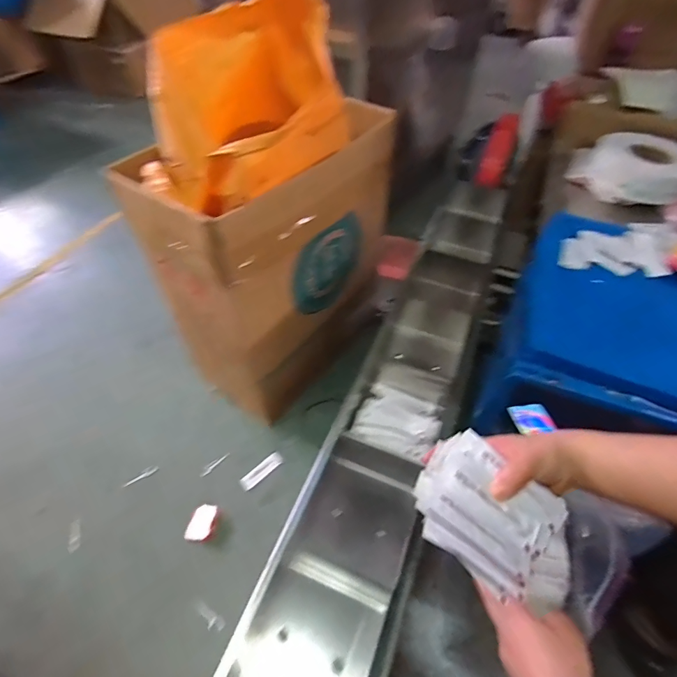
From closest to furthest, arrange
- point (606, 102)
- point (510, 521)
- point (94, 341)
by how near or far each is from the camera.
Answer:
point (510, 521), point (606, 102), point (94, 341)

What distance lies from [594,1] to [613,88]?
0.822m

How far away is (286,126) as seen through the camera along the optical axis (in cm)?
56.4

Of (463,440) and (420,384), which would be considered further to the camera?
(420,384)

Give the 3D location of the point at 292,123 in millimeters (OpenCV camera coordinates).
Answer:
(-64, -301, 566)

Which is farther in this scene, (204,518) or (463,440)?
(204,518)

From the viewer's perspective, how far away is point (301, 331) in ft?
3.458

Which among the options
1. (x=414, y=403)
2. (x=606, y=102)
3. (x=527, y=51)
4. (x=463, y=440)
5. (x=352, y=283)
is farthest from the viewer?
(x=527, y=51)

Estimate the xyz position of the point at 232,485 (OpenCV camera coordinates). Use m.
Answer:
(-0.246, 0.342, 0.944)

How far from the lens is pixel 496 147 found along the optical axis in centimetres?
134.0

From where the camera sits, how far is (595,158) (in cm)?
92.3

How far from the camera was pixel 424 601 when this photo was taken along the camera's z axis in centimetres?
71.6

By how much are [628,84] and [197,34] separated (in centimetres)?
123.5

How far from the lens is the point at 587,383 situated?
1.990 feet

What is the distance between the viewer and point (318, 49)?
0.640 meters

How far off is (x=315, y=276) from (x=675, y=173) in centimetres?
83.6

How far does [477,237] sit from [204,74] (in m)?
0.662

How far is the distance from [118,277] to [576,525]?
1629mm

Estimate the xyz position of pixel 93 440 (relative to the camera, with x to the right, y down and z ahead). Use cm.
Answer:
(-57.3, 24.0, 95.1)

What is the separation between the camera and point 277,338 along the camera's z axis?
103.8 centimetres

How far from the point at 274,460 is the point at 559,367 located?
24.37 inches

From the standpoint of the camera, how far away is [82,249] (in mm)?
1586

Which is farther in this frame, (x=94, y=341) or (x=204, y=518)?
(x=94, y=341)
